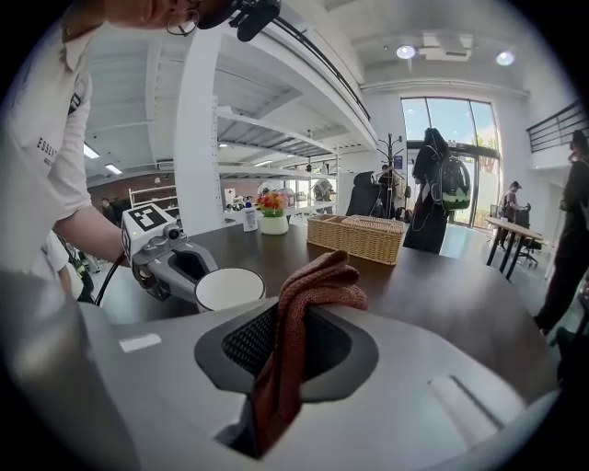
<question>Has the fabric at pixel (308, 285) got more than 0.2 m of space between it and the camera?</question>
<answer>Nope</answer>
